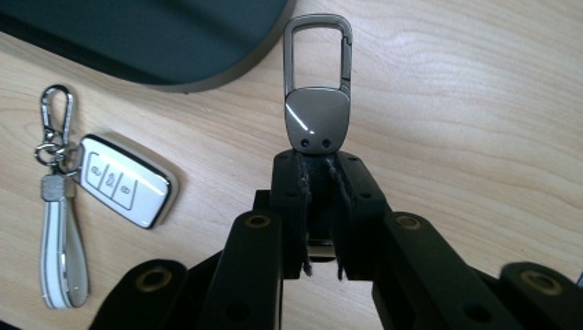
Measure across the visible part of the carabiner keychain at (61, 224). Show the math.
Physical size ≈ 14.4 cm
Opposite edges: (55, 85), (65, 306)
Size in pixels = √((65 − 55)² + (306 − 85)²) = 221 px
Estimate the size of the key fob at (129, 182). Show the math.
Physical size ≈ 6.2 cm
Opposite edges: (83, 153), (168, 207)
Size in pixels = √((168 − 83)² + (207 − 153)²) = 101 px
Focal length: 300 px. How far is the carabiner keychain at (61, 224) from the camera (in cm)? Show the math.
Depth = focal length × physical size ÷ size in pixels = 300 × 14.4 ÷ 221 = 19.5 cm
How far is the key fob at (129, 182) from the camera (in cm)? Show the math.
Depth = focal length × physical size ÷ size in pixels = 300 × 6.2 ÷ 101 = 18.4 cm
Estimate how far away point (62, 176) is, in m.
0.191
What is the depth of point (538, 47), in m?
0.186
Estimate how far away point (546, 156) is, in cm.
19.2
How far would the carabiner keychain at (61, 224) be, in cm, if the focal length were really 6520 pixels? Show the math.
Depth = focal length × physical size ÷ size in pixels = 6520 × 14.4 ÷ 221 = 424.8 cm
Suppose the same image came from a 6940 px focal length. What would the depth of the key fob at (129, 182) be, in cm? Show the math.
Depth = focal length × physical size ÷ size in pixels = 6940 × 6.2 ÷ 101 = 426.0 cm
